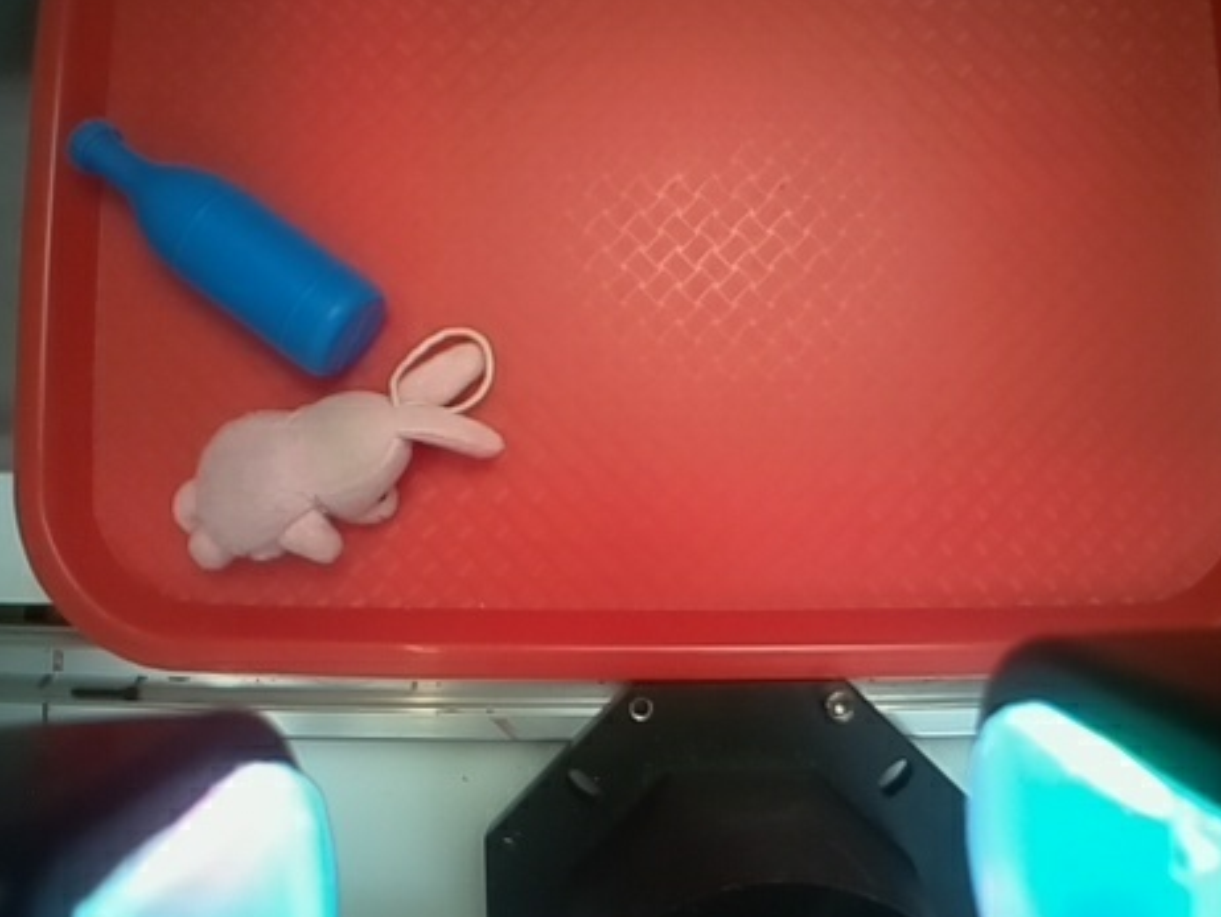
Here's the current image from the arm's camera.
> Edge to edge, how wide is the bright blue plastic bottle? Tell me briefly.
It measures about 1.3 inches.
